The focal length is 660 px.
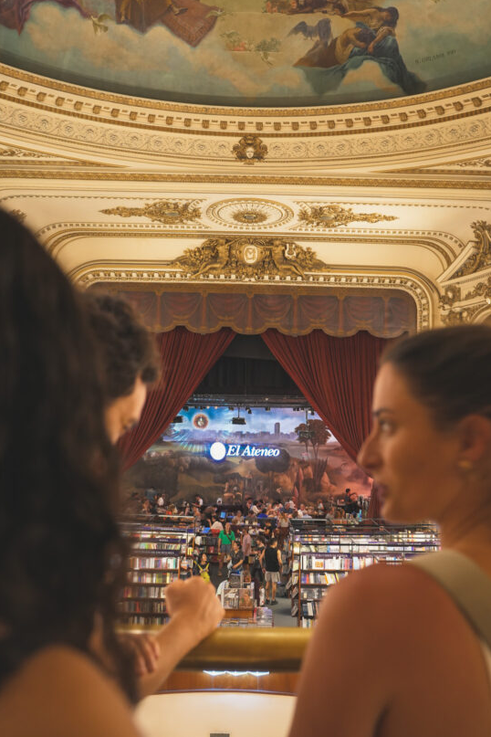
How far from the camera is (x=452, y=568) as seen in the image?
86 centimetres

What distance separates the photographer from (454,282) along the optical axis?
1108 centimetres

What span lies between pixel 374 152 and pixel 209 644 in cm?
821

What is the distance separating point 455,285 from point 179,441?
8.61m

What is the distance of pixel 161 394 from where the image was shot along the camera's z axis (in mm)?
13507

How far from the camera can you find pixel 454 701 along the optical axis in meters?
0.81

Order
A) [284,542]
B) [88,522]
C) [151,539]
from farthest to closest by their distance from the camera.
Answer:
[284,542], [151,539], [88,522]

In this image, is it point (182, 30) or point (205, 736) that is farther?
point (182, 30)

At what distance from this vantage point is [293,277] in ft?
39.6

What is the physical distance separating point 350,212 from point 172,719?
31.2 feet

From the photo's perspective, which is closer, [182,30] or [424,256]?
[182,30]

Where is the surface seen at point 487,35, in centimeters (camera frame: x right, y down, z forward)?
(294, -404, 774)

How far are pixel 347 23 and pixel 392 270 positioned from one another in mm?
4799

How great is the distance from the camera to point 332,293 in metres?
12.4

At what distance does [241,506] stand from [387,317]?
695 cm

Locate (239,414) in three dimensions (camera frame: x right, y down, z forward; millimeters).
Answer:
(-148, 1185, 17184)

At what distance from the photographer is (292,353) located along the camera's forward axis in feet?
43.7

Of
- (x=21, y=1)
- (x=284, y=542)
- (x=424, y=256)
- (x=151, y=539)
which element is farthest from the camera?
(x=284, y=542)

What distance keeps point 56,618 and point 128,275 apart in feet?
40.0

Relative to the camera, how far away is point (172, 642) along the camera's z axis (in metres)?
1.14

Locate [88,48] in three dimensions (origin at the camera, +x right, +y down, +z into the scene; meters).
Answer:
(-1.99, -4.04, 8.24)

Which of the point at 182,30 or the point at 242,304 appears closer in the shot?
the point at 182,30

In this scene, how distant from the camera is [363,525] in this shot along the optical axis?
11658 millimetres
